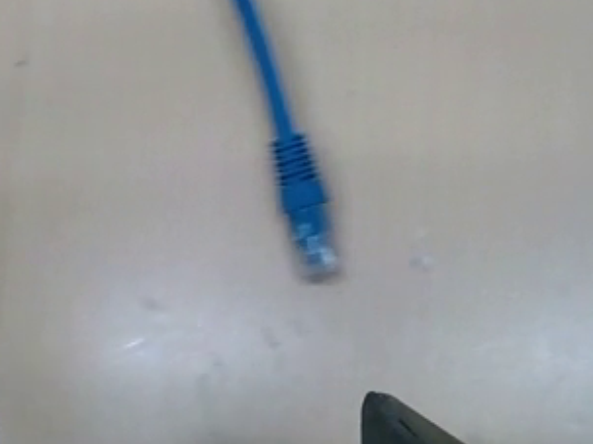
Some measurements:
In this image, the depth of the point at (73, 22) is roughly 27 cm.
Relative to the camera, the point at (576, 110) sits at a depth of 25 cm.
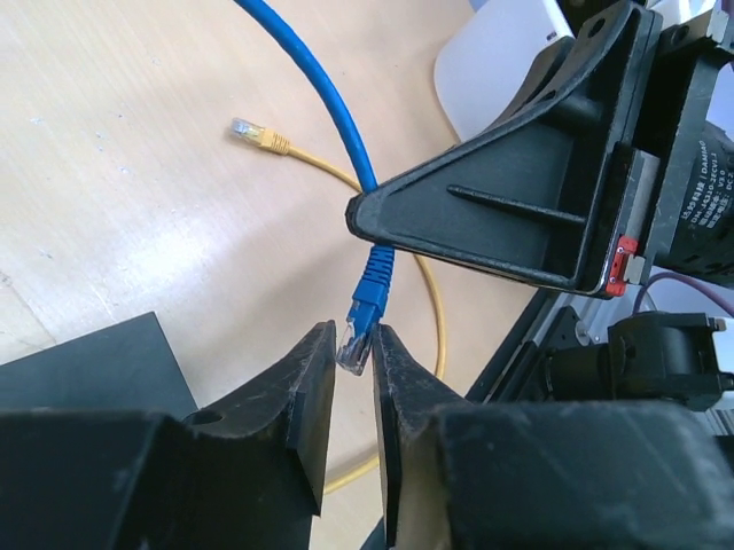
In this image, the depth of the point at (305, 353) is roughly 11 cm.
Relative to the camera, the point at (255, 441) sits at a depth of 5 cm.
